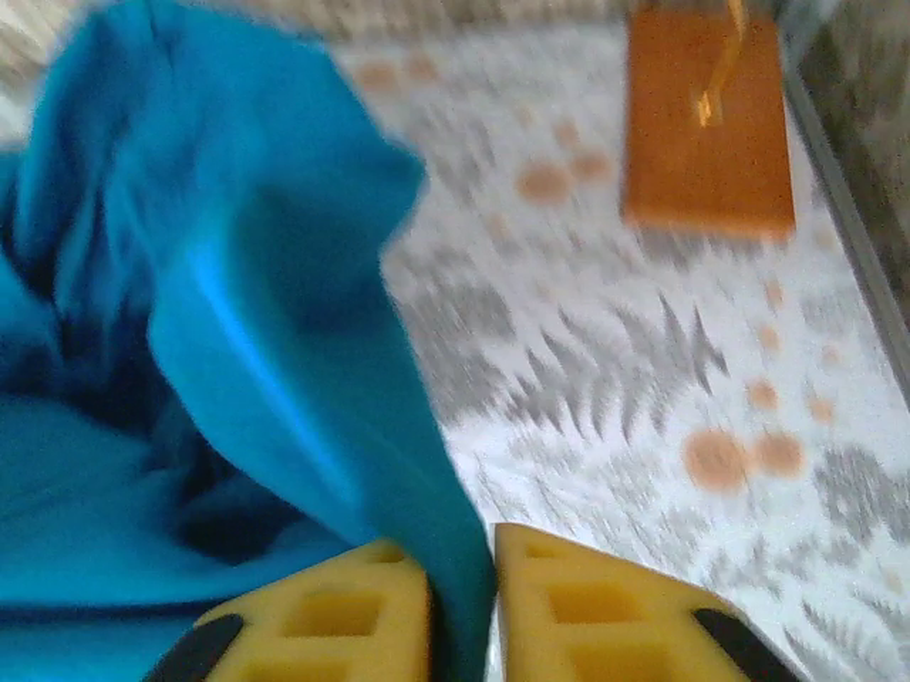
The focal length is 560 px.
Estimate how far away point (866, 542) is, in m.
0.333
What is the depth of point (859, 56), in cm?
45.2
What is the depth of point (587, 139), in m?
0.449
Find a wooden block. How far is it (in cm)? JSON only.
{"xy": [697, 178], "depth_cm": 41.3}
